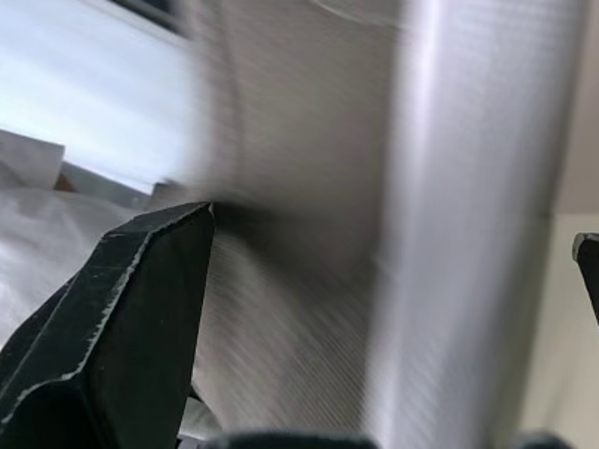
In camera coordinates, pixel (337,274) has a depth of 3.9 in.
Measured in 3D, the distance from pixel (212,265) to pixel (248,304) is 0.3 in.
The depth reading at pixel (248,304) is 4.0 in.
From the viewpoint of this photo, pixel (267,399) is 4.0 in away.
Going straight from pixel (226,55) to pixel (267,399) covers 2.3 in.
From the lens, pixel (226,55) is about 4.1 in away.
